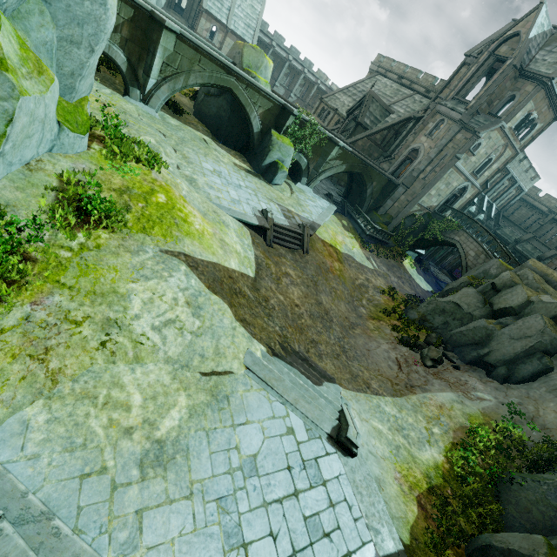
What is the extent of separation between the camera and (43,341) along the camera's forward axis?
558cm

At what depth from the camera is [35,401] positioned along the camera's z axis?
5145 mm

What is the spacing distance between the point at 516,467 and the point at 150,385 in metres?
13.9

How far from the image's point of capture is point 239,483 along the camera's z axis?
6.07 meters

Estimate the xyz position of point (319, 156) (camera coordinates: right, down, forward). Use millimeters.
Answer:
(3676, -10874, 24766)

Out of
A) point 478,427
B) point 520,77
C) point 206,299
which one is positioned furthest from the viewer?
point 520,77

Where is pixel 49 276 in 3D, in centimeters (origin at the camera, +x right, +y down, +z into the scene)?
(-517, -5, 628)

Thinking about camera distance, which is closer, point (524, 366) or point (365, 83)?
point (524, 366)

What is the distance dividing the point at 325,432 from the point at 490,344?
39.2 feet

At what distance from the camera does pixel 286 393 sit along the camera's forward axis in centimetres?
839

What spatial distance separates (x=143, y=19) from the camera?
1533cm

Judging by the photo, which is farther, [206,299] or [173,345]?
[206,299]

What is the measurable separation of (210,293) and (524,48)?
34118mm

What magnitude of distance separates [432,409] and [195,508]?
36.4 feet

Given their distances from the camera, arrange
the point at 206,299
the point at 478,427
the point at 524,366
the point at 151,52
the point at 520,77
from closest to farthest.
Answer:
the point at 206,299, the point at 478,427, the point at 524,366, the point at 151,52, the point at 520,77

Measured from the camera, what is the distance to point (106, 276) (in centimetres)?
710

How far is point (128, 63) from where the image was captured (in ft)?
53.6

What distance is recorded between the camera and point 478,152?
2739 cm

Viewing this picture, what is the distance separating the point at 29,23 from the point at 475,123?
32.8 meters

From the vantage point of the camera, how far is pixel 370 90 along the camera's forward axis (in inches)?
1244

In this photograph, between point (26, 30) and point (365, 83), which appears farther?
point (365, 83)

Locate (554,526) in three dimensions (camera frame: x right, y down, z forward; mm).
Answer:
(8410, 7536, 8477)

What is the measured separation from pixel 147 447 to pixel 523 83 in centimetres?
3777
